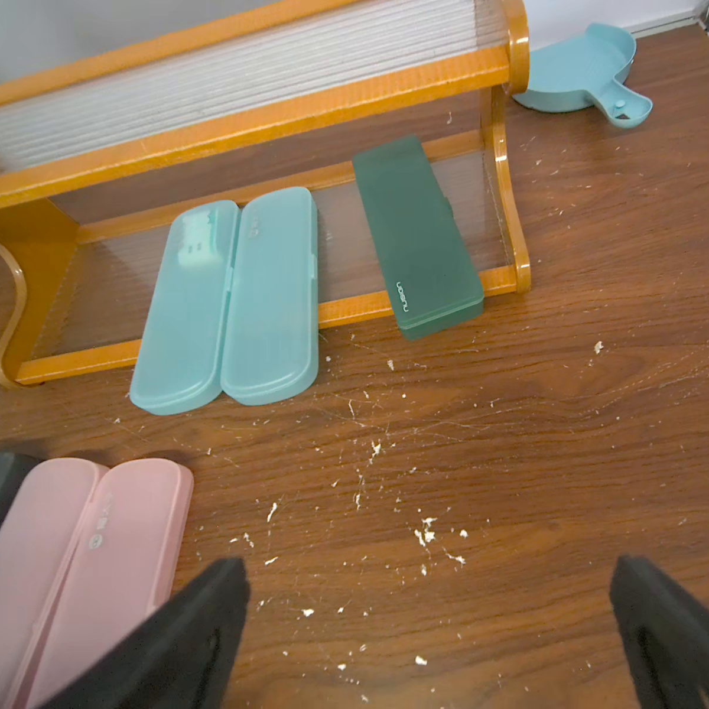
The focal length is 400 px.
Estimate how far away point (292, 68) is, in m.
0.289
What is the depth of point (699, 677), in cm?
6.5
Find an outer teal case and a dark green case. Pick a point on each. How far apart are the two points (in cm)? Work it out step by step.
Outer teal case: pixel (176, 382), depth ≈ 32.7 cm
Dark green case: pixel (432, 279), depth ≈ 31.7 cm
Offset in the image plane ≈ 22.5 cm
Depth offset = 32.7 − 31.7 = 1.0 cm
Distance = √(offset in the image plane² + depth offset²) = √(22.5² + 1.0²) = 22.5 cm
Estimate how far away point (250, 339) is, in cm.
33.2
